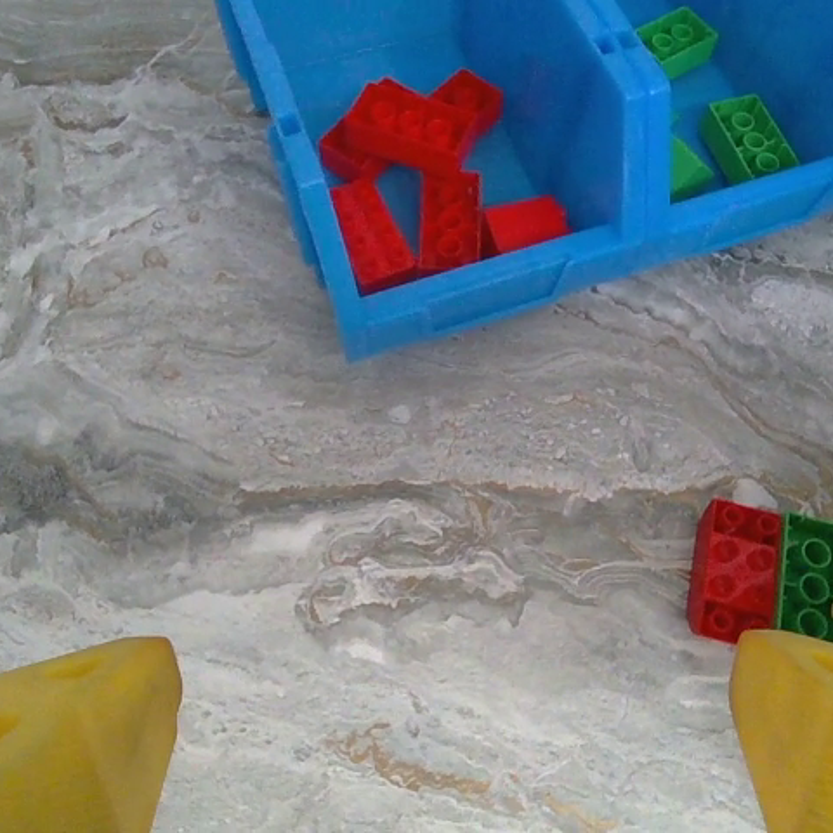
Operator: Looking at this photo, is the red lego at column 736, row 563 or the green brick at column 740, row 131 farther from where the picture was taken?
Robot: The green brick is further away.
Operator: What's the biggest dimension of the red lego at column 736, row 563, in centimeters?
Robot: Around 6.1 cm, longest side.
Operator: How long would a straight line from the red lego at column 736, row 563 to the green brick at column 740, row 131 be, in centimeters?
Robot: Around 25.0 cm, point to point.
